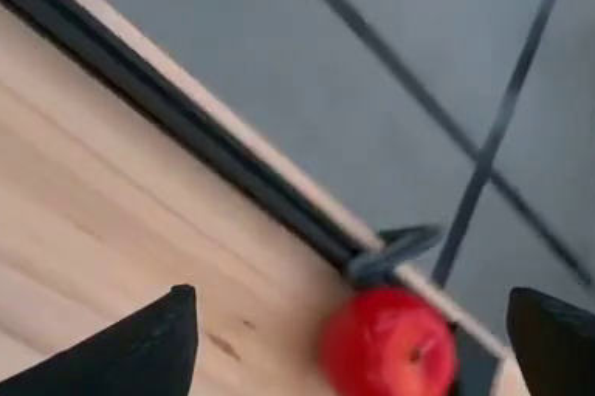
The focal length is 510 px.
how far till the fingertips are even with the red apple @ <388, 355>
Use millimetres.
148 millimetres
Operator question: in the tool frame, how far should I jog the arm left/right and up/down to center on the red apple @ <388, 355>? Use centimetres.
Right: 3.1 centimetres, down: 11.9 centimetres
